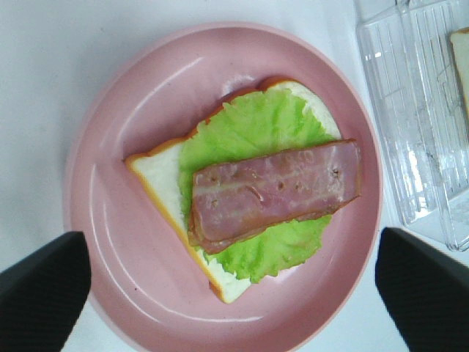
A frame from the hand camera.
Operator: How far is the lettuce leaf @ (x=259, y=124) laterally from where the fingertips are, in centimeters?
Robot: About 1.8 centimeters to the right.
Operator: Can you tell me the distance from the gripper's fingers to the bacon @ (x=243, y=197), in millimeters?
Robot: It measures 95 millimeters.
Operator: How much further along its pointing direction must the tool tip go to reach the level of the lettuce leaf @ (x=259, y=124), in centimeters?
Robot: Still 11.2 centimeters.
